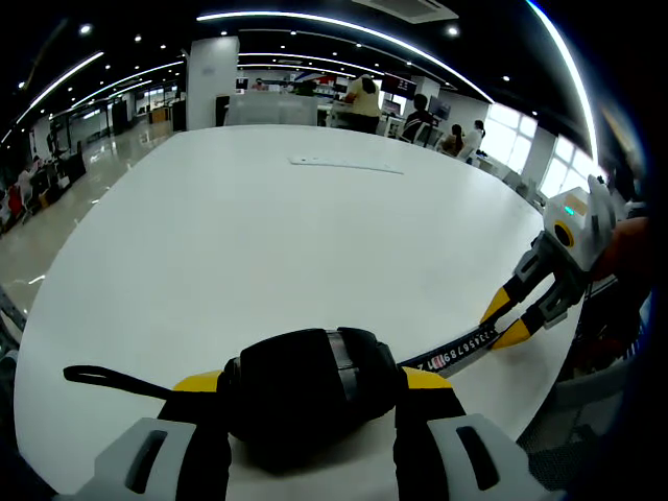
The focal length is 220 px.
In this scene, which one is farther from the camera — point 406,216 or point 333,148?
point 333,148

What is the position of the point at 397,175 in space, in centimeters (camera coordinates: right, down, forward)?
(19.0, -22.3, 50.5)

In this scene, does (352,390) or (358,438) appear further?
(358,438)

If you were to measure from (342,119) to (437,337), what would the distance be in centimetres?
357.1

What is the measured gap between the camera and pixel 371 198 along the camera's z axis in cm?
37.1

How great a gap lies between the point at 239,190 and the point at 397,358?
0.325 meters

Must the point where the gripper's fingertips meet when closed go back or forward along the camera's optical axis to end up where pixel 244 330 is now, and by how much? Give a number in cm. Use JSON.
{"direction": "forward", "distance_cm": 5.0}

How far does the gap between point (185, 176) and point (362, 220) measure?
352mm

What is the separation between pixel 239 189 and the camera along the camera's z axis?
33.2 cm

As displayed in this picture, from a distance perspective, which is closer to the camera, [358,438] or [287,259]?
[358,438]

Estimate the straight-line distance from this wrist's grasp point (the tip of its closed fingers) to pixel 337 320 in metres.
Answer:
0.072

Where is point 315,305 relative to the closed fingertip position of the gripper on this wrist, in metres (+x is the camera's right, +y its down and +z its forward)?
(-0.009, -0.022, 0.080)

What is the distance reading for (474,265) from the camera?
0.281m

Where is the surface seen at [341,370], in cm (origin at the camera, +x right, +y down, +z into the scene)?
(0.7, 3.9, 7.4)

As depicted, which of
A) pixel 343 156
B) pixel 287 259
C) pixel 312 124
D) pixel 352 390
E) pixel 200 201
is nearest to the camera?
pixel 352 390

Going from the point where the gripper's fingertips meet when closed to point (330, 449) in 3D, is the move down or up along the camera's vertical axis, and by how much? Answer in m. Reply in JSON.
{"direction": "down", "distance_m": 0.064}

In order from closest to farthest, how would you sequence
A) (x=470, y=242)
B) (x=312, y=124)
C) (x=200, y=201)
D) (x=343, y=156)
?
1. (x=200, y=201)
2. (x=470, y=242)
3. (x=343, y=156)
4. (x=312, y=124)

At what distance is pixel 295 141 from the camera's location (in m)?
0.614

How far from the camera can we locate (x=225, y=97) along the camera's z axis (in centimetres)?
355.5

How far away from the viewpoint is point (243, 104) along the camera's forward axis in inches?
35.06

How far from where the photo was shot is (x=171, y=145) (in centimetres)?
54.9

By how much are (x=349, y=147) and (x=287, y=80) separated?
18.702ft

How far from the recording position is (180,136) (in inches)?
25.81

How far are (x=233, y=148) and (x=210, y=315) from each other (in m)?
0.512

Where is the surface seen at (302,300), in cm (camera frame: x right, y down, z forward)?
(-1.8, 3.2, 19.7)

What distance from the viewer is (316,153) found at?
1.757ft

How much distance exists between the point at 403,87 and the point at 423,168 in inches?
208.35
